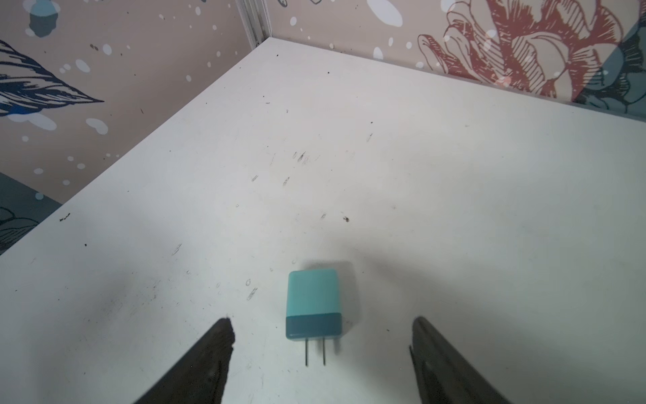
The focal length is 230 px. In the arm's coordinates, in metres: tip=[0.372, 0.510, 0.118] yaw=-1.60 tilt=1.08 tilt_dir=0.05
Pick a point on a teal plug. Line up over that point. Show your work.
Teal plug: pixel (313, 304)
Spot straight below the gripper: (338, 345)
Gap right in the image: about -0.015 m
Gap up in the image: about 0.023 m
Image right, in the arm's axes = (cos(yaw), sin(yaw)) = (cos(-1.60), sin(-1.60)) = (-0.029, -1.000)
Image up, in the arm's axes = (-sin(yaw), cos(yaw)) = (1.000, -0.029)
Move = gap right * image right + gap up * image up = -0.015 * (-0.029, -1.000) + 0.023 * (1.000, -0.029) = (0.023, 0.014) m
Goal = tip + move = (0.372, 0.510) + (0.023, 0.014) = (0.395, 0.524) m
Distance to move = sqrt(0.023^2 + 0.014^2) = 0.027 m
Already lined up (within 0.02 m)? 0.027 >= 0.02, so no
